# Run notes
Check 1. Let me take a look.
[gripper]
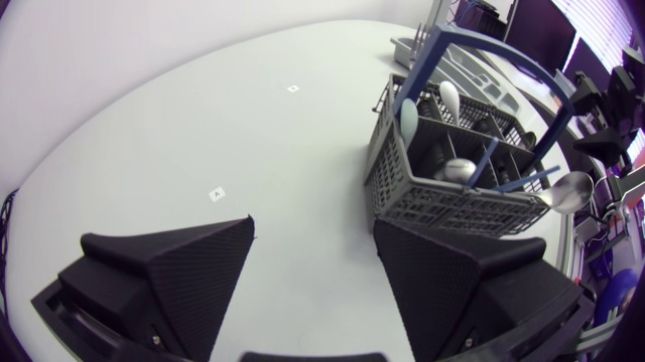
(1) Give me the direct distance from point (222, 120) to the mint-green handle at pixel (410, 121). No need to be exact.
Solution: Around 276 mm
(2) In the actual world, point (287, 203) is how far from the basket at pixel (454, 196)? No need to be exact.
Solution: Around 177 mm
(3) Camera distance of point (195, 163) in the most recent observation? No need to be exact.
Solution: Around 282 mm
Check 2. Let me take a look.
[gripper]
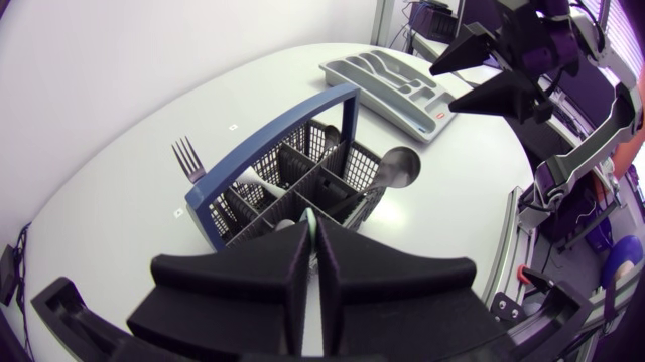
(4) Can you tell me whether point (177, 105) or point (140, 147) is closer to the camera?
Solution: Point (140, 147)
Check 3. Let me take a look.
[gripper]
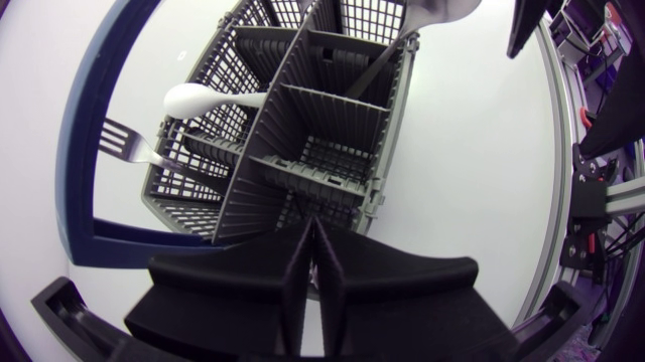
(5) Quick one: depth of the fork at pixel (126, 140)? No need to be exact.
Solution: Around 123 mm
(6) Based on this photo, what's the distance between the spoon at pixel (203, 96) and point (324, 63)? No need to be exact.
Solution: Around 97 mm
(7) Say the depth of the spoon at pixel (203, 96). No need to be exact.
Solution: Around 146 mm
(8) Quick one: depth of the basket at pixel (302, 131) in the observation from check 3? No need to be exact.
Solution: Around 213 mm
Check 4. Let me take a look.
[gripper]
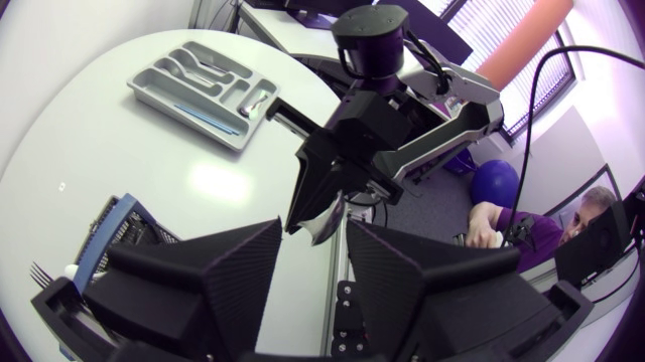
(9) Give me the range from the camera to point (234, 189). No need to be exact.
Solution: Around 456 mm
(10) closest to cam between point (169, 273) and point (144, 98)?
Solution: Point (169, 273)
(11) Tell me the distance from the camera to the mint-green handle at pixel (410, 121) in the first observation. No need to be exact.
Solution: Around 180 mm
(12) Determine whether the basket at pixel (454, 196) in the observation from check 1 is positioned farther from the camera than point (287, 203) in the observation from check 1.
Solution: No
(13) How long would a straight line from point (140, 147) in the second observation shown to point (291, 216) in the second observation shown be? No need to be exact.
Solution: Around 449 mm
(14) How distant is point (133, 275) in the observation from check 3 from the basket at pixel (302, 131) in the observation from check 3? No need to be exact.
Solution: Around 350 mm
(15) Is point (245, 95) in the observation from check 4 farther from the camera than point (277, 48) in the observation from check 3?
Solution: Yes
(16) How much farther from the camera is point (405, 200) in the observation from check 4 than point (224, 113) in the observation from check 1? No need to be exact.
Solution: 1457 mm
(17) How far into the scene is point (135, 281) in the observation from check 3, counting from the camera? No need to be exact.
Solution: Around 247 mm
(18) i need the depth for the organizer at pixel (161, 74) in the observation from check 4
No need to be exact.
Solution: Around 458 mm
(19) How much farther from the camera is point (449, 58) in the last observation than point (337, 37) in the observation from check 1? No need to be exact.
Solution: 926 mm
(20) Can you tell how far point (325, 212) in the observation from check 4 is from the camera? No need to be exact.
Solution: Around 207 mm
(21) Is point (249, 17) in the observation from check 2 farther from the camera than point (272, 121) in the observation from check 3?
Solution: Yes
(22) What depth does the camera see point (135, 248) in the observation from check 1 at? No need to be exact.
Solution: Around 45 mm
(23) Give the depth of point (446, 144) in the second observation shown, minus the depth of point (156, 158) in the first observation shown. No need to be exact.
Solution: 213 mm
